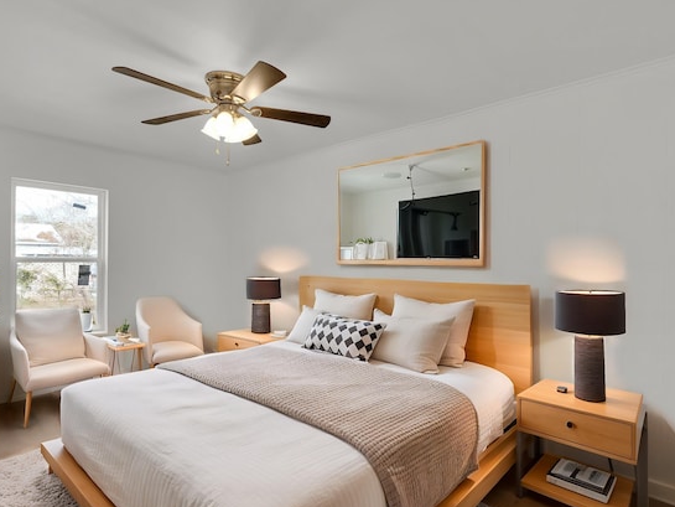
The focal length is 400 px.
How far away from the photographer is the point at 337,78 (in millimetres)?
2487

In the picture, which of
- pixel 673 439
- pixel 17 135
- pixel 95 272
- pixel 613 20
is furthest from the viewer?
pixel 95 272

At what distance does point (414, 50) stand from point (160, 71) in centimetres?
148

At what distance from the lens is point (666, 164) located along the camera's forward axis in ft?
7.76

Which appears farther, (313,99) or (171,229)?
(171,229)

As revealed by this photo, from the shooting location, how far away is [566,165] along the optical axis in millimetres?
2688

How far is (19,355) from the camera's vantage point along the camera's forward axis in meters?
3.07

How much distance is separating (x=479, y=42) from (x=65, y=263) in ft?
13.4

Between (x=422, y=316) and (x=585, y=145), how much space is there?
154cm

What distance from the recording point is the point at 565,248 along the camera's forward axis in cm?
269

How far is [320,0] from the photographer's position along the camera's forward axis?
68.7 inches

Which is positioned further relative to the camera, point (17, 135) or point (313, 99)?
point (17, 135)

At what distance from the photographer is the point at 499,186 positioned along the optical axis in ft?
9.78

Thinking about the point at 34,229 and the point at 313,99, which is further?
the point at 34,229

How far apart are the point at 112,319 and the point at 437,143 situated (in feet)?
11.9

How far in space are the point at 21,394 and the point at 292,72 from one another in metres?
3.74

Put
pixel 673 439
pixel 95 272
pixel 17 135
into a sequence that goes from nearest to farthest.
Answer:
pixel 673 439 → pixel 17 135 → pixel 95 272

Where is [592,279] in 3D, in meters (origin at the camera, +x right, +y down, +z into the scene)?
(1.61, 0.16, 2.59)

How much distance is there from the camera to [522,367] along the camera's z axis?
2744 millimetres

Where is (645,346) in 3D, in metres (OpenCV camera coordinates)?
(1.80, 0.54, 2.41)

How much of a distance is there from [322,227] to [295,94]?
1.61 metres

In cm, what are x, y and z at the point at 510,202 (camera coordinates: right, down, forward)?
(125, -37, 293)

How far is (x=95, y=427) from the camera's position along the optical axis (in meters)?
1.90
